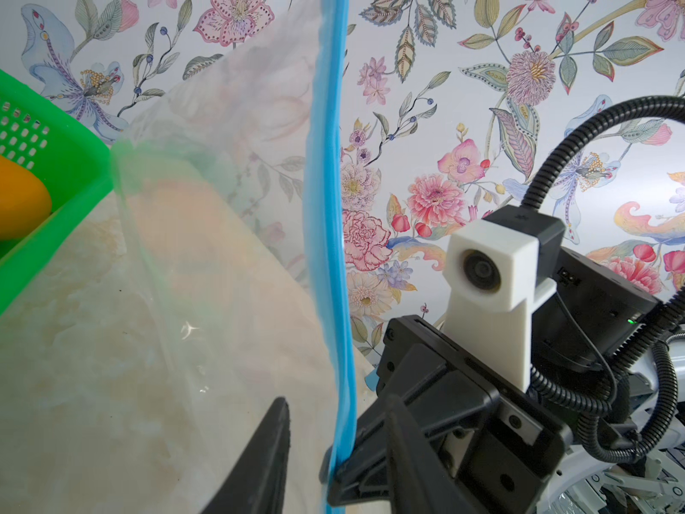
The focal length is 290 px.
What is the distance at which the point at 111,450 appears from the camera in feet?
0.711

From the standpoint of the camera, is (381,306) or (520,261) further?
(381,306)

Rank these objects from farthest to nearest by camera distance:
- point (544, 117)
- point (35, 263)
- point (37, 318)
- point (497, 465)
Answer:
point (544, 117) → point (37, 318) → point (35, 263) → point (497, 465)

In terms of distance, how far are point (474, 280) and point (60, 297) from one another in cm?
34.3

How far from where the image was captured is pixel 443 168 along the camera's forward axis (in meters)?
0.640

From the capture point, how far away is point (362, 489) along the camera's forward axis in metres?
0.119

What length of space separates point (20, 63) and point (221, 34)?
0.307 m

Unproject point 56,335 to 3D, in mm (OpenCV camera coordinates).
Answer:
(-240, 61, 239)

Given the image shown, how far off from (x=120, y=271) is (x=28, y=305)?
0.093 meters

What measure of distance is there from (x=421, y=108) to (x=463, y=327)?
589 mm

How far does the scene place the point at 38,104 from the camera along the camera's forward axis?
264 mm

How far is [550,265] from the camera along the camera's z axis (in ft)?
0.449

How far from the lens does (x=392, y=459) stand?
0.084m

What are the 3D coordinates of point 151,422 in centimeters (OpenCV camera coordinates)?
(-16.5, 13.3, 24.9)

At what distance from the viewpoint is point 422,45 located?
61.4 centimetres

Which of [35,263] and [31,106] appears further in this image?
[31,106]

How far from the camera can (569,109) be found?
1.904 ft
